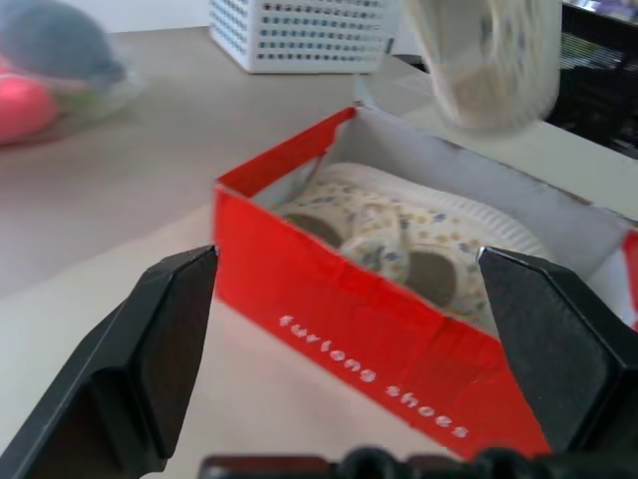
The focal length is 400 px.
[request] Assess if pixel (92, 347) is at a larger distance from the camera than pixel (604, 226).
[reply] no
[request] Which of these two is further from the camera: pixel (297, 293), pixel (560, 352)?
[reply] pixel (297, 293)
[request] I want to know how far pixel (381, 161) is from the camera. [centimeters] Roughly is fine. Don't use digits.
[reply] thirty centimetres
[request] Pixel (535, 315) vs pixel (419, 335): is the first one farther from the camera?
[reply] no
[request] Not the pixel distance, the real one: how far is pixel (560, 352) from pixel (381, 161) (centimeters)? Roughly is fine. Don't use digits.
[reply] twenty-four centimetres
